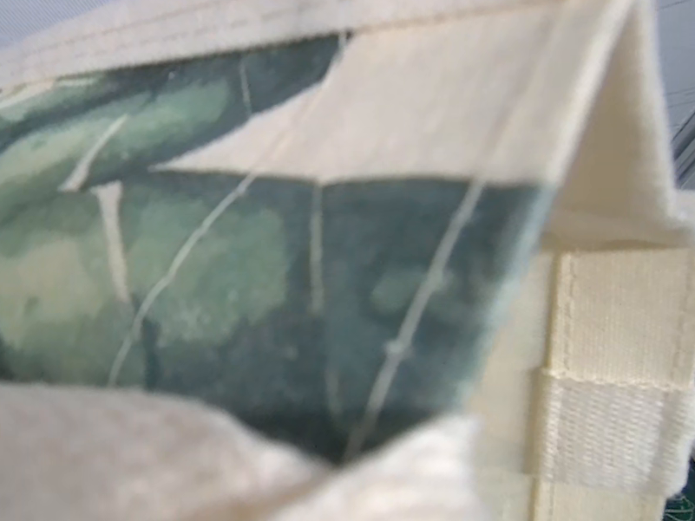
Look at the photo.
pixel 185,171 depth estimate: 7 centimeters.
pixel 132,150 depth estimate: 7 centimeters.
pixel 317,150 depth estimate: 7 centimeters.
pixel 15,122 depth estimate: 8 centimeters.
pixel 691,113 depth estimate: 90 centimeters.
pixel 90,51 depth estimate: 8 centimeters.
